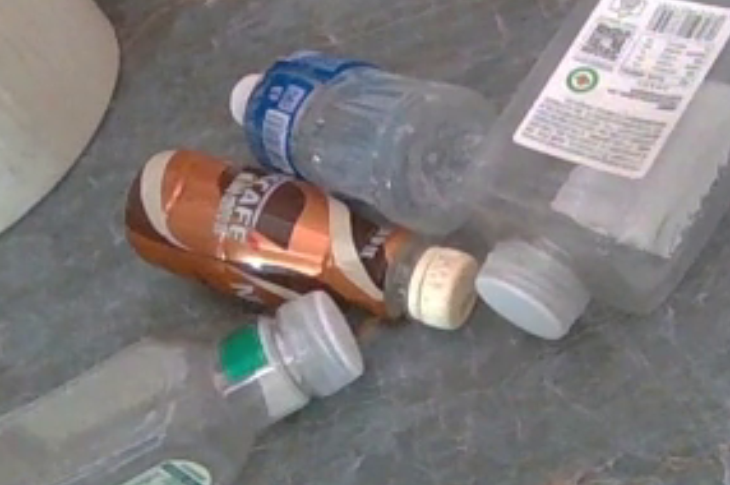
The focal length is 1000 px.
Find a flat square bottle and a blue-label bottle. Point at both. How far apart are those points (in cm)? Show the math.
Flat square bottle: pixel (639, 134), depth ~ 37.1 cm
Blue-label bottle: pixel (345, 128), depth ~ 42.3 cm
Offset in the image plane ~ 11.0 cm
Depth offset = 42.3 - 37.1 = 5.2 cm
Straight-line distance = sqrt(offset in the image plane**2 + depth offset**2) = sqrt(11.0**2 + 5.2**2) = 12.2 cm
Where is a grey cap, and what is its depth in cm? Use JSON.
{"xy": [322, 345], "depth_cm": 38.9}
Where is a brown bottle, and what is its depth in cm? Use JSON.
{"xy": [271, 228], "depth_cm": 42.4}
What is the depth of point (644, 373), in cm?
37.0
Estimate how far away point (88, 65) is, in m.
0.605
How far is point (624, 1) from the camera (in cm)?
41.2
